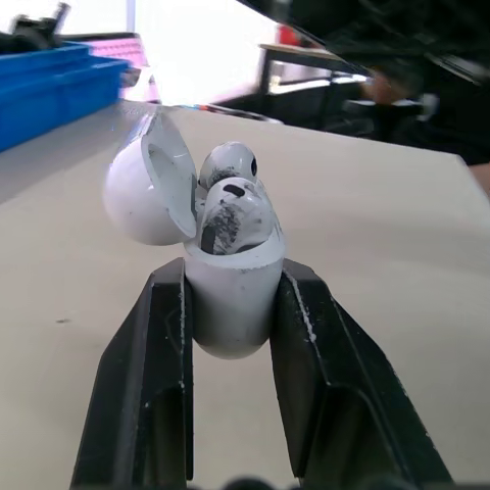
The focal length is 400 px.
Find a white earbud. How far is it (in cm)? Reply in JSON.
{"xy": [230, 158], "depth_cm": 9.3}
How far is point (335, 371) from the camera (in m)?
0.060
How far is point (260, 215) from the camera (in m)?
0.074
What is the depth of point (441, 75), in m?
0.152
